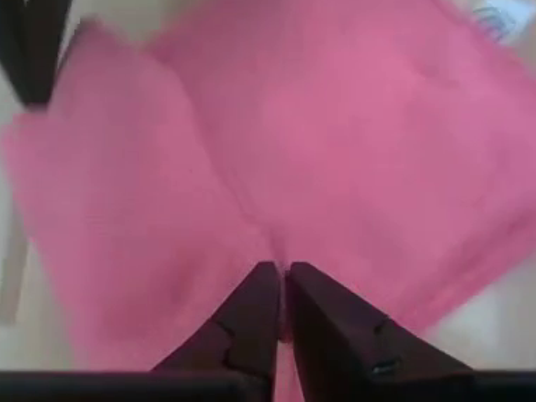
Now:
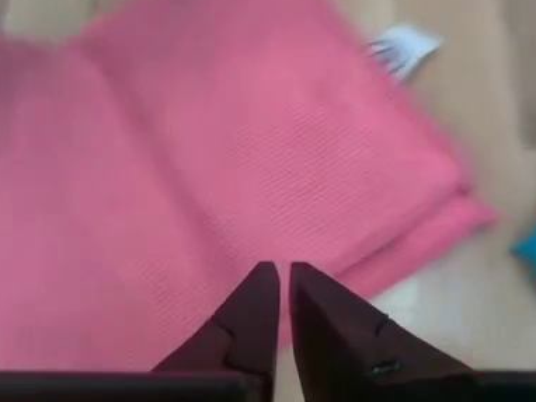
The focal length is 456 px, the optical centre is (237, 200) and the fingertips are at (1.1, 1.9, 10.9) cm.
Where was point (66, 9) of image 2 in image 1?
[143, 6]
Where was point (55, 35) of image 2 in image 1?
[132, 31]
